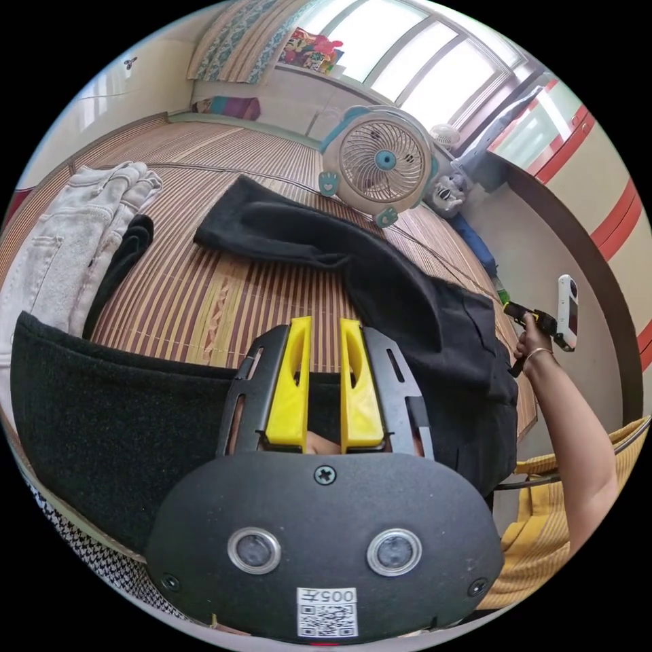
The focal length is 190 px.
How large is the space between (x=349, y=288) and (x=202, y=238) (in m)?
0.251

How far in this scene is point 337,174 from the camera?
424mm

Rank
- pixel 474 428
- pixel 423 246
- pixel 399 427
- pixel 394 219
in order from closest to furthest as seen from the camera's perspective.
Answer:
pixel 399 427 → pixel 474 428 → pixel 394 219 → pixel 423 246

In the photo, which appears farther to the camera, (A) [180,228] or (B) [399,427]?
(A) [180,228]

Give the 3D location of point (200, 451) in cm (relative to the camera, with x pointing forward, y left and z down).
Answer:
(14.4, 13.3, 12.5)

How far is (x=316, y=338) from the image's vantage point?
10.20 inches

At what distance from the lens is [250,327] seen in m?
0.228

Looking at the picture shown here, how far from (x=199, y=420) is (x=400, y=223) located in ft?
2.757

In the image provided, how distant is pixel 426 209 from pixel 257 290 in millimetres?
1452

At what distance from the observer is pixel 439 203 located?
122.8 centimetres

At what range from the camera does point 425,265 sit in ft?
1.860

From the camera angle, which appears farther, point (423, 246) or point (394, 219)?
point (423, 246)

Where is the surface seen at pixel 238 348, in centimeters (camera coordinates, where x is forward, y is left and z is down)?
(21.0, 10.9, 2.2)

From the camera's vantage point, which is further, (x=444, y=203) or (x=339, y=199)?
(x=444, y=203)

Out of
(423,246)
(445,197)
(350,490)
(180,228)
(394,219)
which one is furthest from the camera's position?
(445,197)

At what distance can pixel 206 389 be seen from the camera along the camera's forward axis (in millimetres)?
174

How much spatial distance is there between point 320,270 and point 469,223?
188.2 centimetres

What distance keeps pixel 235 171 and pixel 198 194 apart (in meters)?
0.177

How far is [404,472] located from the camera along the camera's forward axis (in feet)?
0.151

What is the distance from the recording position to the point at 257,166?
0.435 metres

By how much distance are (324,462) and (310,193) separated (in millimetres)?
595

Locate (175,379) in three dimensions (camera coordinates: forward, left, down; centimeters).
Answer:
(16.1, 16.5, 5.3)

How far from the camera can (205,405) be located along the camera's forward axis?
0.546 ft
